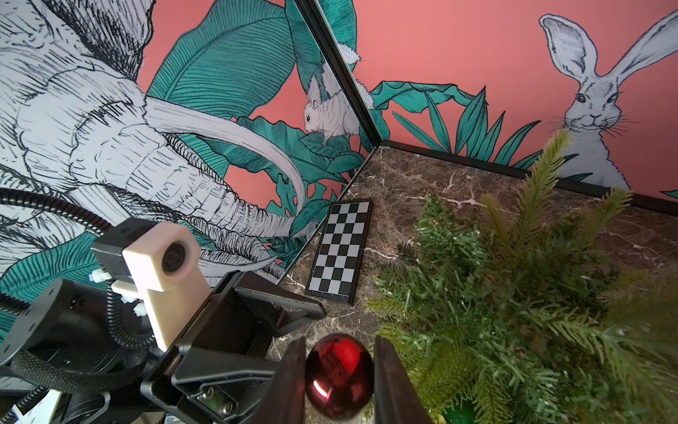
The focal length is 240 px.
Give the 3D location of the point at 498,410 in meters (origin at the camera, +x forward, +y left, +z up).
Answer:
(0.159, -0.110, -0.121)

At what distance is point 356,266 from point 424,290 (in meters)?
0.45

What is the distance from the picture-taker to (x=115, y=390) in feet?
0.60

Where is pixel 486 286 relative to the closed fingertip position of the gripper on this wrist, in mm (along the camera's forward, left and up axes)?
(52, -93, 11)

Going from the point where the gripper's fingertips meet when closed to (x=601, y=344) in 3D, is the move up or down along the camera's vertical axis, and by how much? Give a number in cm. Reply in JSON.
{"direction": "down", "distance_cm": 1.9}

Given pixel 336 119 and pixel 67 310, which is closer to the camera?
pixel 67 310

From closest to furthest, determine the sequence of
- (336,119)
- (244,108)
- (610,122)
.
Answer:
(610,122), (244,108), (336,119)

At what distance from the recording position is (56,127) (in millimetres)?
392

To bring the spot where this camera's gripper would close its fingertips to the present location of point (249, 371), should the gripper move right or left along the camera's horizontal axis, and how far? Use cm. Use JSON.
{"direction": "left", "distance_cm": 5.2}

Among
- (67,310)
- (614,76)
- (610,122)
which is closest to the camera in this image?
(67,310)

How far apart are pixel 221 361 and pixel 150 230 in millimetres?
90

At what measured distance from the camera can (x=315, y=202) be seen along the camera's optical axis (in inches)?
31.82

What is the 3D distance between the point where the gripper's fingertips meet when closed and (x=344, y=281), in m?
0.52

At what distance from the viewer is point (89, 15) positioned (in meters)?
0.37

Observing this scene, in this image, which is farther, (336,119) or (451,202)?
(336,119)

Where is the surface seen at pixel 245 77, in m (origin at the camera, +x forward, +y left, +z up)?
(0.542, 0.205, 0.299)

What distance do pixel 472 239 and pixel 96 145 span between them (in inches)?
23.87

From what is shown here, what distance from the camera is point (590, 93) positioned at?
362mm

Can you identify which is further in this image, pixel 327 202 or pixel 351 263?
pixel 327 202

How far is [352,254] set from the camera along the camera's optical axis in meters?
0.64

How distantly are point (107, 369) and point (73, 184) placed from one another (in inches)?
16.74

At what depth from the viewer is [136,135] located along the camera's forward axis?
45.8 centimetres

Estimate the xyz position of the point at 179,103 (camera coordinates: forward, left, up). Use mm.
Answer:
(480, 315, 216)

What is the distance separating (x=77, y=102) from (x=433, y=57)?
650 millimetres

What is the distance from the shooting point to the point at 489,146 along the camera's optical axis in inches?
22.02

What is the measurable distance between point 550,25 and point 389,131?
46.4 cm

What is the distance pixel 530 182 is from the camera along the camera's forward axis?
22.6 cm
